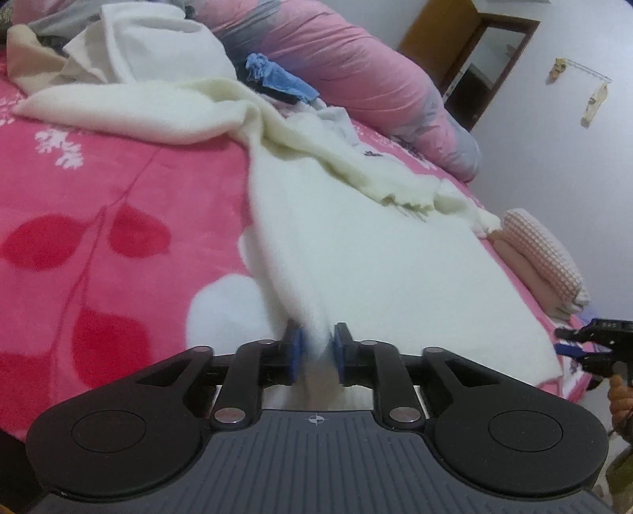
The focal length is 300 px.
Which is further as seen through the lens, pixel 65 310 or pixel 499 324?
pixel 499 324

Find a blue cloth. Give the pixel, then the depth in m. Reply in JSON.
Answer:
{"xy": [277, 79], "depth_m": 0.546}

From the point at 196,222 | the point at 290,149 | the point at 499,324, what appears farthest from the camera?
the point at 290,149

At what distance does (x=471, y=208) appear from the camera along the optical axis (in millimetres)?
588

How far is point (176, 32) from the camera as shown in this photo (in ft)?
1.038

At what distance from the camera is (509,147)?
5.227ft

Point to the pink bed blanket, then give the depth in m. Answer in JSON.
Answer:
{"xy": [99, 190], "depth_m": 0.173}

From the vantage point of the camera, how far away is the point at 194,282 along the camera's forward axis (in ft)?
0.549

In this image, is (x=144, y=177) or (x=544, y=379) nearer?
(x=144, y=177)

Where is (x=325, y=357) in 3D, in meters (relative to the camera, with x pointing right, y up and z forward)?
(0.004, -0.048, 0.143)

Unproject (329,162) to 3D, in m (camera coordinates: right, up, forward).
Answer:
(0.016, 0.129, 0.376)

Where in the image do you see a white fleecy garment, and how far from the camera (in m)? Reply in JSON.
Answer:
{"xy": [376, 253], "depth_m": 0.271}

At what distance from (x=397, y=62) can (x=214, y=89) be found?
62.2 centimetres

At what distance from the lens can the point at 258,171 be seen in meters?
0.275

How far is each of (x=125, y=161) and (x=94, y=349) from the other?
7.00 inches

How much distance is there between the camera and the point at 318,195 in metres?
0.302

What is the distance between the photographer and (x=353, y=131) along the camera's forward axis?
25.84 inches

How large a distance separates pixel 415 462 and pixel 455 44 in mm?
3072

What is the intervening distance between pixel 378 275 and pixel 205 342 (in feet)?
0.495

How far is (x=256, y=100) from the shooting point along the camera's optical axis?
340mm
